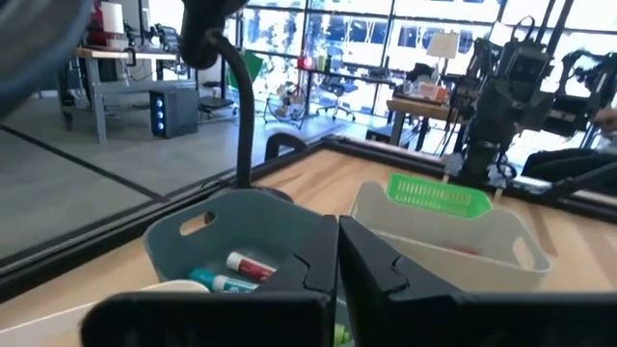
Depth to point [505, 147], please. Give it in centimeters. about 64.2 cm
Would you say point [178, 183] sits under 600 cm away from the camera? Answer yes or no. yes
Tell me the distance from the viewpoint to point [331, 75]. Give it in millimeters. about 4284 mm
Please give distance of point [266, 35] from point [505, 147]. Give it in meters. about 4.454 m
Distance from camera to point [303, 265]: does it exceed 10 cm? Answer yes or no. no
